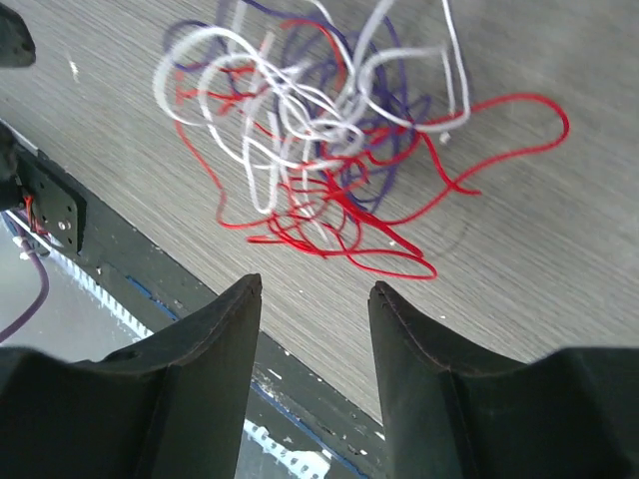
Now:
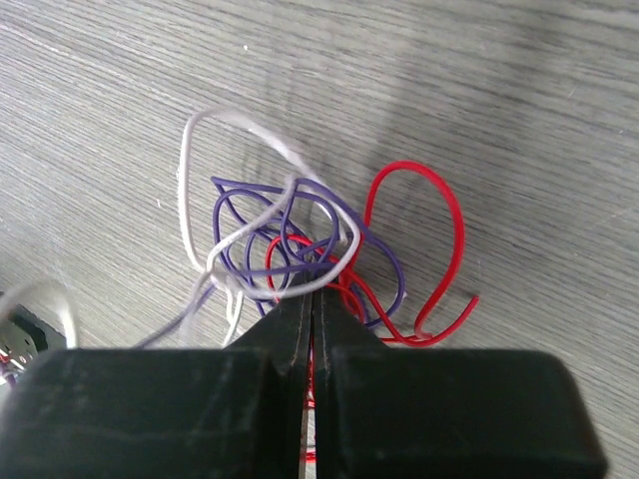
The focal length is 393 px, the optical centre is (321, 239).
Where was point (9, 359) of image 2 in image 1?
[46, 233]
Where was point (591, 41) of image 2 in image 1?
out of view
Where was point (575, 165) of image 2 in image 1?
[598, 20]
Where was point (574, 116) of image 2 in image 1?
out of view
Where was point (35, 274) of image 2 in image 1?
[96, 139]
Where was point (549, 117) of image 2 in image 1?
out of view
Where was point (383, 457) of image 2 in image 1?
on the gripper
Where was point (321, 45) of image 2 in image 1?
out of view
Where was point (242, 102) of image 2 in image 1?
out of view
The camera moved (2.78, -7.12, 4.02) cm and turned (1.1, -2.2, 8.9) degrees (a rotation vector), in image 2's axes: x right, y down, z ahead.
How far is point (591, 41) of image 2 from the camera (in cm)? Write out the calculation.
In image 1: out of view, so can't triangulate
Depth by eye ≈ 8.3 cm
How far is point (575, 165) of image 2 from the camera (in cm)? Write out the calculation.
In image 1: (598, 20)
Lens distortion: small
Without the rotation = (598, 20) rotated by (-1.1, 2.2, -8.9) degrees = (580, -18)
Disparity in y = -18 - 165 = -183 px
Pixels from centre = -18 - 239 = -257 px
Depth = (focal length · move down - pixels from centre · move ahead) / disparity = (393 · (-7.12) - (-257) · 4.02) / (-183) = (-2798.16 - (-1033.14)) / (-183) = -1765.02 / (-183) = 9.6 cm
